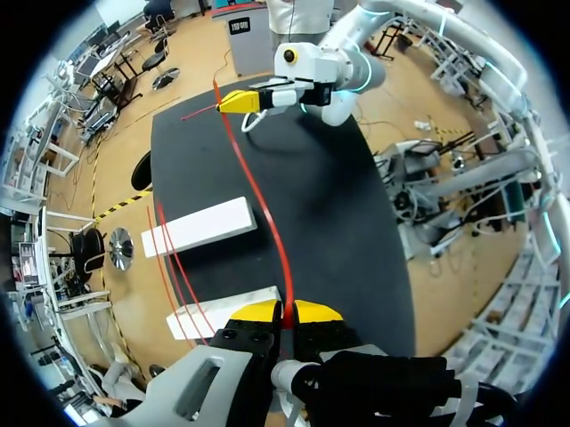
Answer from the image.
From the lens, the spot at pixel (206, 80) is about 1393 millimeters away.
Judging by eye, the spot at pixel (160, 292) is 1161 millimeters from the camera.
From the lens, the spot at pixel (137, 139) is about 1283 millimeters away.
Of the spot at pixel (175, 207) and the spot at pixel (423, 294), the one with the larger depth is the spot at pixel (423, 294).
A string stretched from the spot at pixel (160, 292) to the spot at pixel (137, 139) would measure 1459 millimeters.
The z-distance from the camera to the spot at pixel (343, 189) is 510 millimeters.
